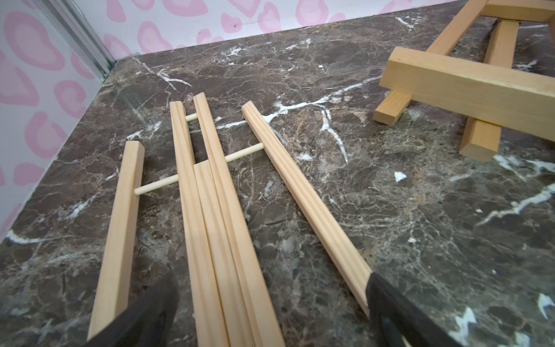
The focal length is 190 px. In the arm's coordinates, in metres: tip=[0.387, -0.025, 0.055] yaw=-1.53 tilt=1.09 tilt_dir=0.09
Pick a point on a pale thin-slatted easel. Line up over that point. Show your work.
Pale thin-slatted easel: at (210, 210)
Where the gripper would land: (278, 293)
Offset right in the image ≈ -0.052 m
Offset up in the image ≈ 0.053 m
Image right, in the arm's axes = (cos(yaw), sin(yaw)) = (cos(-1.53), sin(-1.53)) = (0.041, -0.999)
Image up, in the arm's axes = (-sin(yaw), cos(yaw)) = (0.999, 0.041)
Move = offset right · image right + offset up · image up = -0.052 · (0.041, -0.999) + 0.053 · (0.999, 0.041) = (0.051, 0.054) m
New position = tip + move = (0.387, -0.025) + (0.051, 0.054) = (0.438, 0.029) m
Distance to move = √(0.051² + 0.054²) = 0.074 m
Lined up to begin with (within 0.02 m)? 0.074 ≥ 0.02, so no
